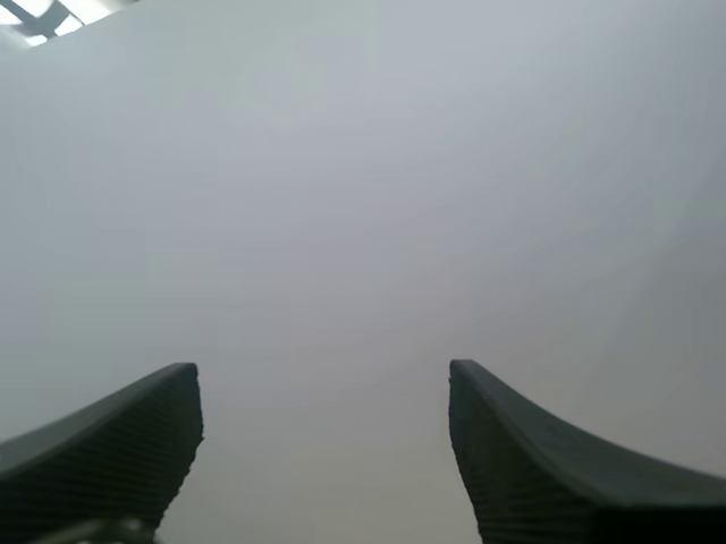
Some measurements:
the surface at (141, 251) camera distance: 431 mm
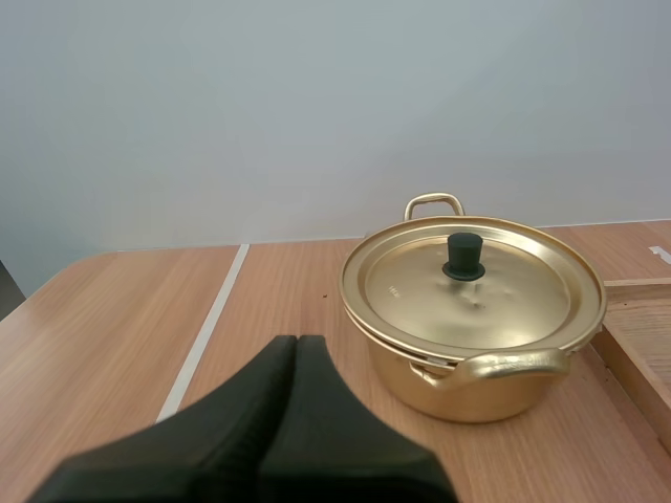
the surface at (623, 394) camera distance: 268 mm
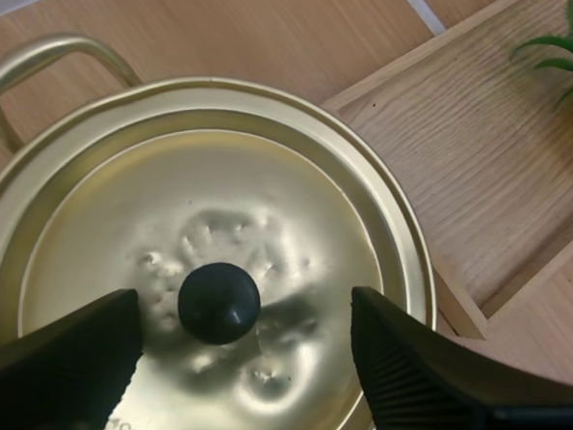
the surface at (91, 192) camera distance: 135 mm
